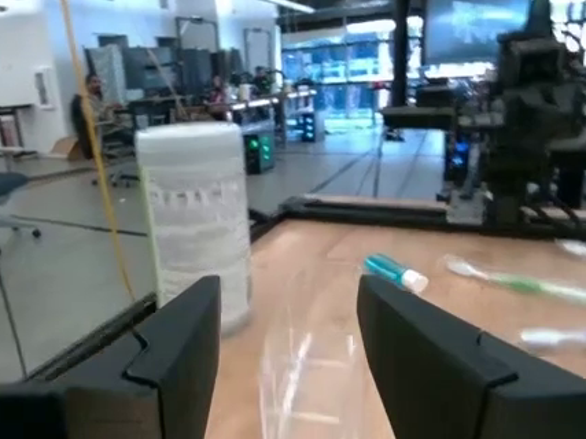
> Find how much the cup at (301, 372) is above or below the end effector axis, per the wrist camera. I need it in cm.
down 21.4
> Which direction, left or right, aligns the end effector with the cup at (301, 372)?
right
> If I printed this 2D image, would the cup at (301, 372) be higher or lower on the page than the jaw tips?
lower
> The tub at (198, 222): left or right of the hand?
left
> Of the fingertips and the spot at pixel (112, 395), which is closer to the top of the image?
the fingertips
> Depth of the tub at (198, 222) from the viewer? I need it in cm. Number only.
42.4
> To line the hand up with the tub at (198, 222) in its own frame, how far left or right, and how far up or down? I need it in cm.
left 5.7, then down 9.8
